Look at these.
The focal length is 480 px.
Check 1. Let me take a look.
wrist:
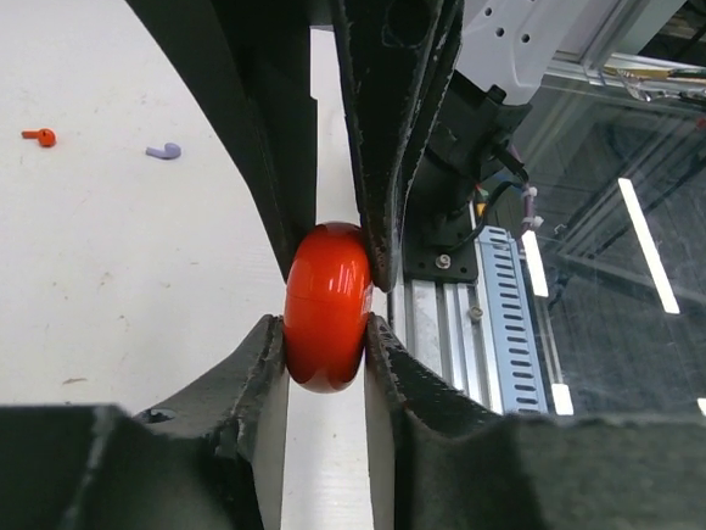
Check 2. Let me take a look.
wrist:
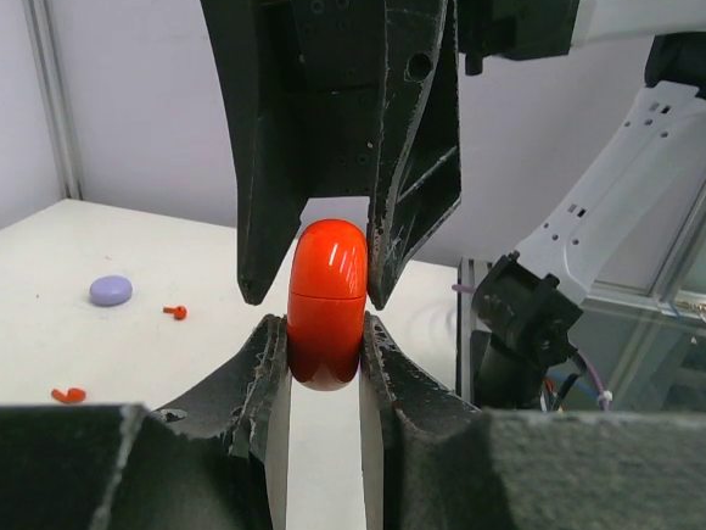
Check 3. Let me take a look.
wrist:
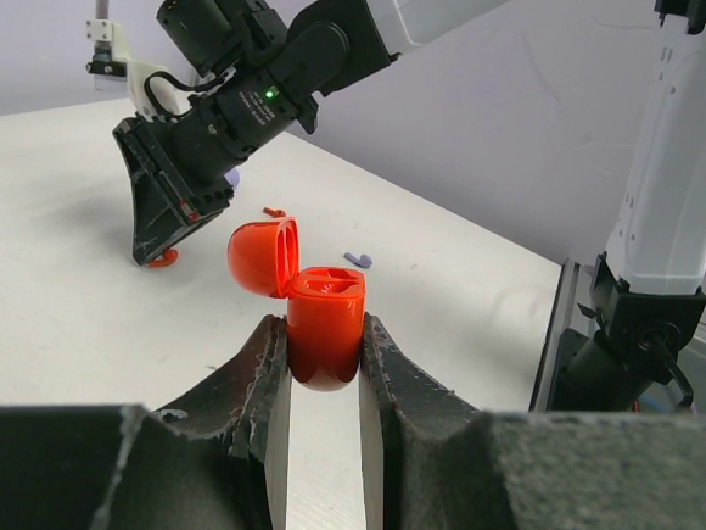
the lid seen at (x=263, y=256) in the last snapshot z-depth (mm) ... 121
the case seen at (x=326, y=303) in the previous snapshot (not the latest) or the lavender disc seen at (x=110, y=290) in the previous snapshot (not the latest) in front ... case
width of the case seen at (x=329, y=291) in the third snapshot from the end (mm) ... 22
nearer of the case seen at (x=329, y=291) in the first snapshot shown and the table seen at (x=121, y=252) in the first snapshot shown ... case
